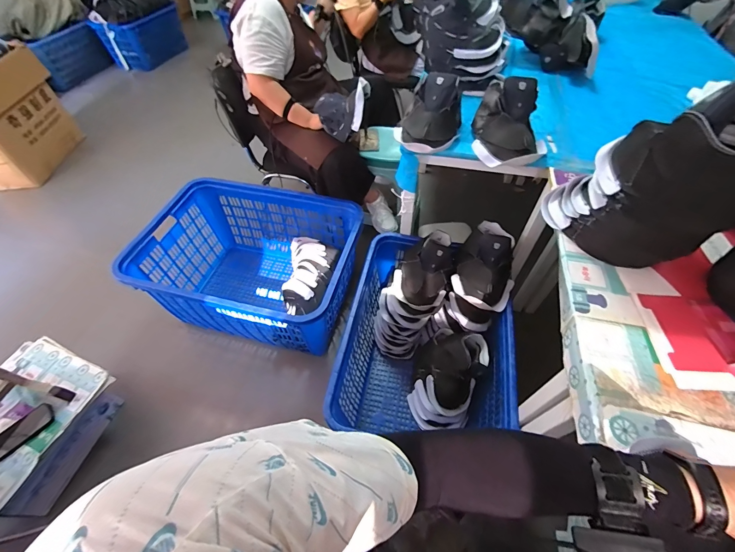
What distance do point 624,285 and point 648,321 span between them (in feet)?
0.276

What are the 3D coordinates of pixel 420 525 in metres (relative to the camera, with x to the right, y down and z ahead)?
(0.092, 0.436, 0.574)

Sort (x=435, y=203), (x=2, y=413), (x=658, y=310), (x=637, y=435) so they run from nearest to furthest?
(x=637, y=435) → (x=658, y=310) → (x=2, y=413) → (x=435, y=203)

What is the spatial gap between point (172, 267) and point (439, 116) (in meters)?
1.228

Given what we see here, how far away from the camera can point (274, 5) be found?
116.4cm

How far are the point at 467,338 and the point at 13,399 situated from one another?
57.65 inches

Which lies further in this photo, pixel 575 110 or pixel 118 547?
pixel 575 110

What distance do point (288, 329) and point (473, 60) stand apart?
1.131 m

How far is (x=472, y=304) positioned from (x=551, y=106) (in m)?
0.727

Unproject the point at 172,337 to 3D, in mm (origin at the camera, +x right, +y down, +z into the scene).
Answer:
(-872, 276, 1466)

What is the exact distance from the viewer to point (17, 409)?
1.053 metres

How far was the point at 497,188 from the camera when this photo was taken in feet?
6.620

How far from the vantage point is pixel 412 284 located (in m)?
1.119

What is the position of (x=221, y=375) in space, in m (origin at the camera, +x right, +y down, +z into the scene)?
(-0.609, 0.411, 1.362)

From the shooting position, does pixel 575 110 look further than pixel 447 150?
Yes

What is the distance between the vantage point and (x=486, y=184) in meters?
2.007

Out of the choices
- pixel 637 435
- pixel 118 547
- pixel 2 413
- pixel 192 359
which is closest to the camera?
pixel 118 547

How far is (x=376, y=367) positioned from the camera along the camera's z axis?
52.78 inches

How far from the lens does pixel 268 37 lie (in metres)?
1.182

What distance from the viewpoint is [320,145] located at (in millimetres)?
1342

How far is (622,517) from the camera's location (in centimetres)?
29.8

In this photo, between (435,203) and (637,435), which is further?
(435,203)

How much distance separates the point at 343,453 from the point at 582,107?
133.5cm
